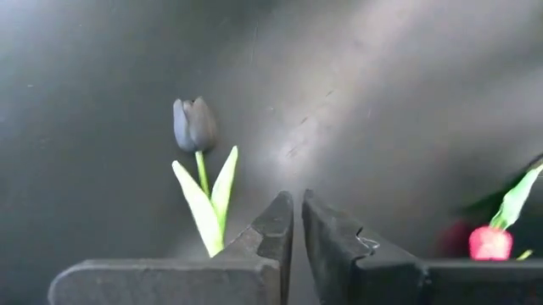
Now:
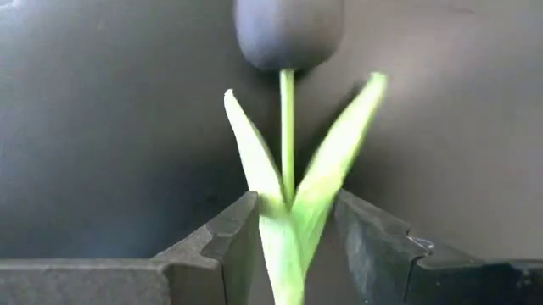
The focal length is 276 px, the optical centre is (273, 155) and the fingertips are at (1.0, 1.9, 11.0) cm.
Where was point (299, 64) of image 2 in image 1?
[203, 149]
